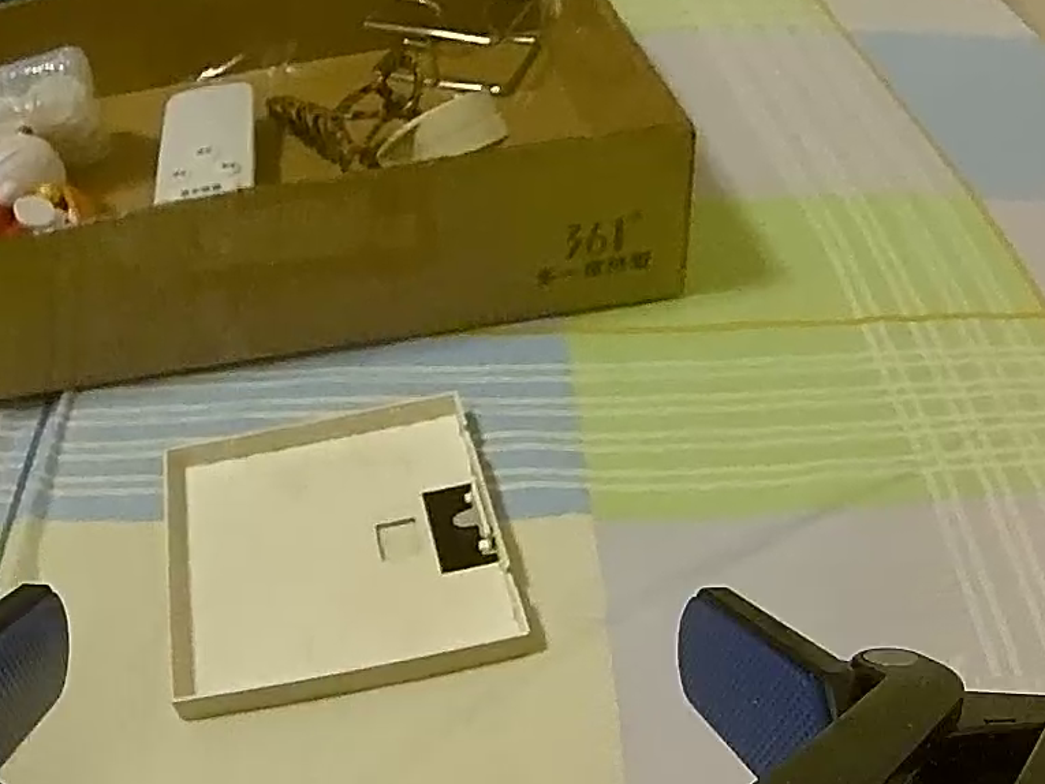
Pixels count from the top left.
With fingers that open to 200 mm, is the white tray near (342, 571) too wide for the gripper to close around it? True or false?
False
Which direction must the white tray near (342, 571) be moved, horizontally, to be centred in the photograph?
Right
